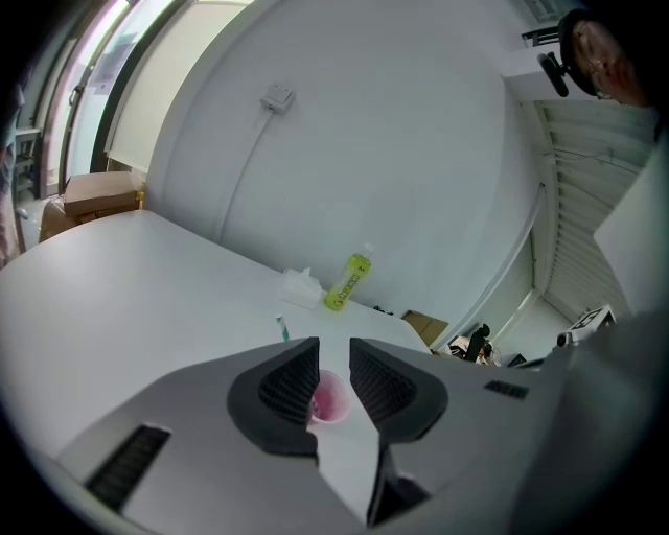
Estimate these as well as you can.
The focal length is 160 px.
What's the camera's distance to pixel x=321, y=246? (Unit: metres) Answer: It's 0.578 m away.
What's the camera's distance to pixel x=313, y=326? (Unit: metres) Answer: It's 0.351 m away.
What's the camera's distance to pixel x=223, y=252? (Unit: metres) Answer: It's 0.400 m away.
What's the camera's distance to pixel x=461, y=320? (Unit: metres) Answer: It's 1.147 m away.
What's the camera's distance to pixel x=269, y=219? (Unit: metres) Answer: It's 0.499 m away.
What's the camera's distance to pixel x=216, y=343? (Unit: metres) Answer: It's 0.203 m away.
